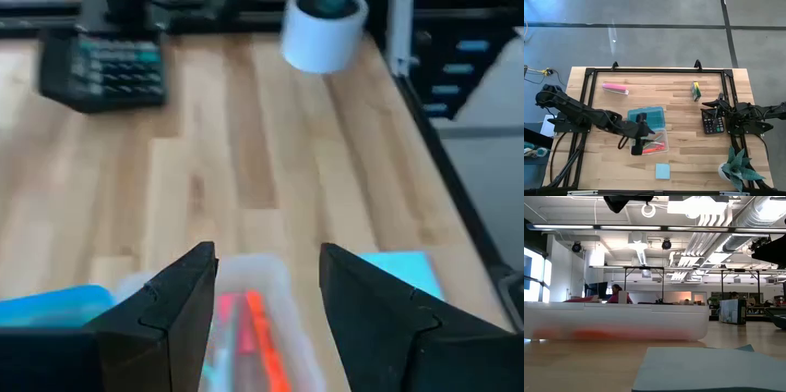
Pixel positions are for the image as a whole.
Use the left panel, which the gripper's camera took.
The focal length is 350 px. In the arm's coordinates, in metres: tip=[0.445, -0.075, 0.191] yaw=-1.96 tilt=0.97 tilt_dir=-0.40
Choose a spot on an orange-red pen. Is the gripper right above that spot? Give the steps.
Orange-red pen: pixel (261, 332)
Where the gripper would land: (252, 375)
Gap right in the picture ≈ 0.008 m
Gap up in the picture ≈ 0.031 m
Picture right, in the arm's axes = (cos(yaw), sin(yaw)) = (cos(-1.96), sin(-1.96)) = (-0.379, -0.925)
Picture up, in the arm's axes = (-sin(yaw), cos(yaw)) = (0.925, -0.379)
Move = gap right × picture right + gap up × picture up = 0.008 × (-0.379, -0.925) + 0.031 × (0.925, -0.379) = (0.026, -0.019) m
Target = tip + move = (0.445, -0.075) + (0.026, -0.019) = (0.471, -0.094) m
Distance to move = √(0.026² + (-0.019)²) = 0.032 m
Lined up (within 0.02 m)? 0.032 ≥ 0.02, so no
